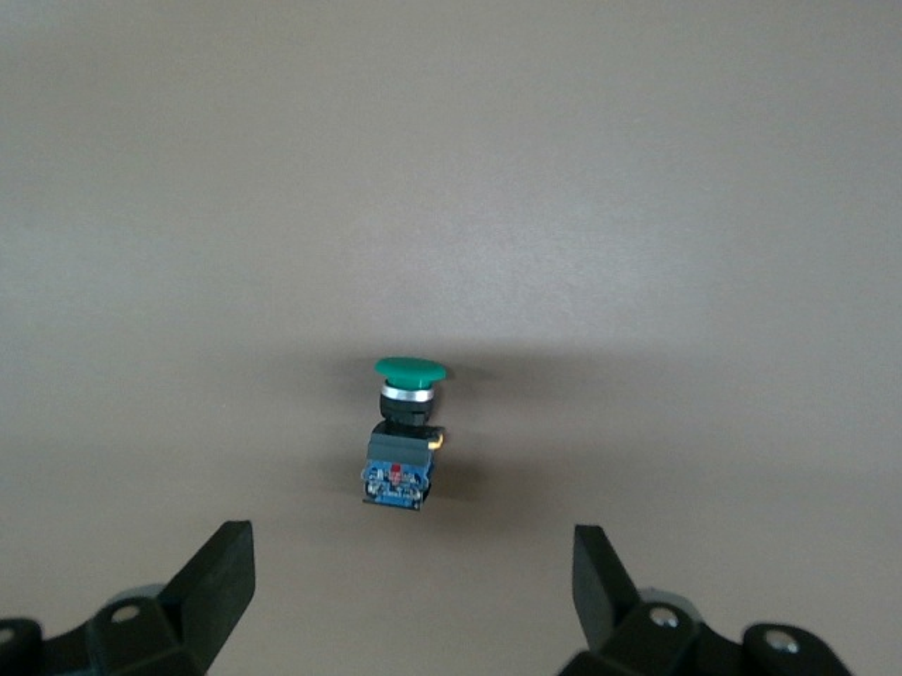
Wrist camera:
from the fingertips, is the button at x=408, y=428 under 8 cm away
Options: No | Yes
=> No
